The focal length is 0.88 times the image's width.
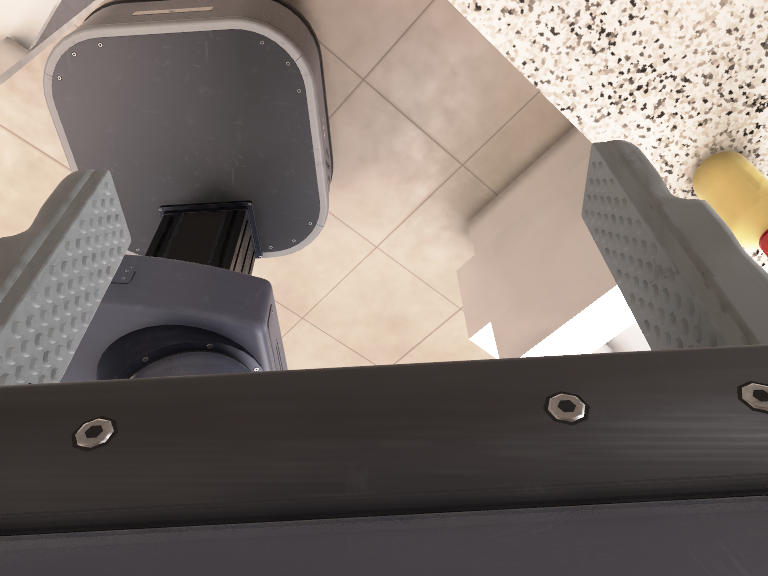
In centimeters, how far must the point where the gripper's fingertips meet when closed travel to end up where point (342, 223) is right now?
148.8

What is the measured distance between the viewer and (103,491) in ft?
0.22

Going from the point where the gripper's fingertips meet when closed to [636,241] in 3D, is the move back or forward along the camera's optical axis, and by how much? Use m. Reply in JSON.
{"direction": "back", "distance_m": 0.031}

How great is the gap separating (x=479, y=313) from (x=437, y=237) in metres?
0.34

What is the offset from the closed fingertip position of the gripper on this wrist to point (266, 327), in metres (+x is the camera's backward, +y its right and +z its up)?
(-0.493, -0.107, -0.061)

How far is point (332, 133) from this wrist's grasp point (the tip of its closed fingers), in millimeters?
1382

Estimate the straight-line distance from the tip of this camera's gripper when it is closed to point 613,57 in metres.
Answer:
0.49

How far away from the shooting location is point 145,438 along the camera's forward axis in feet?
0.23

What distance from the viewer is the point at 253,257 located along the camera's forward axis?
1.35 meters

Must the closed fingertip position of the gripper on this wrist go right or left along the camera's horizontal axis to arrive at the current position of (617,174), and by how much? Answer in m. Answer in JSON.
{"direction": "right", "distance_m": 0.056}

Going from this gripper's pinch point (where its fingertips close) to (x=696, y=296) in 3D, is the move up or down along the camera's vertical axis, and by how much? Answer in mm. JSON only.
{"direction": "down", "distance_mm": 24}

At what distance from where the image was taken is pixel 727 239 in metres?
0.12

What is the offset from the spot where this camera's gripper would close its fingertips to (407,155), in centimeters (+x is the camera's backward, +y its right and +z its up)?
(-137.6, 6.1, 27.9)

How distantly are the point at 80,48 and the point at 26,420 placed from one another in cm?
123.3

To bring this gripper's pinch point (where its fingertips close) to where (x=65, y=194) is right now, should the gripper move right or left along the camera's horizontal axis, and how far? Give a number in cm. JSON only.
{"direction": "left", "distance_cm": 6.1}

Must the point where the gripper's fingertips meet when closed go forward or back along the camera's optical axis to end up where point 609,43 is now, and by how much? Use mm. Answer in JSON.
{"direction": "forward", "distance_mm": 405}

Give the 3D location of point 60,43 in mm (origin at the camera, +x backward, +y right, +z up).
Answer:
(-1132, -542, 409)

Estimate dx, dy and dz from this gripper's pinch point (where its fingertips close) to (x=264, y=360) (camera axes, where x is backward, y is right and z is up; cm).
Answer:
(-49.8, -10.9, -9.4)

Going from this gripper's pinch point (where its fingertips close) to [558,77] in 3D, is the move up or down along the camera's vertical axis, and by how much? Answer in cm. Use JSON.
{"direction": "up", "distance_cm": 15.9}

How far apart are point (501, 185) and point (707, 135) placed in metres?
0.98
